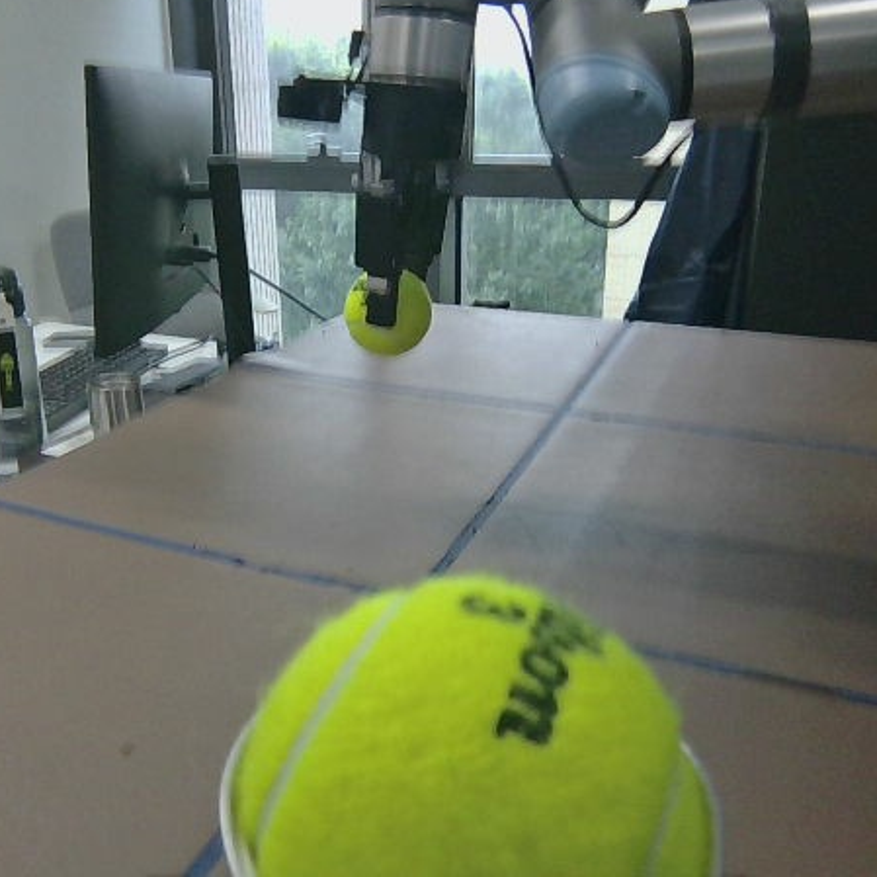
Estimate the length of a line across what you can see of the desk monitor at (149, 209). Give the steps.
Physical size: about 30.9 cm
Edge pixels: (149, 71), (149, 331)
Size in pixels = 331 - 71 = 260 px
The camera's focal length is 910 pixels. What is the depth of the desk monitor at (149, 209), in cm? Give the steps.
Distance from the camera = focal length * physical size / size in pixels = 910 * 30.9 / 260 = 108.2 cm
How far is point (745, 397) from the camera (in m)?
0.981
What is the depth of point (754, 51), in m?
0.555
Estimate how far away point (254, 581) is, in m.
0.625
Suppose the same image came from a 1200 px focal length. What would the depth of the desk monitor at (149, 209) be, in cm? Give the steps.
Distance from the camera = focal length * physical size / size in pixels = 1200 * 30.9 / 260 = 142.6 cm
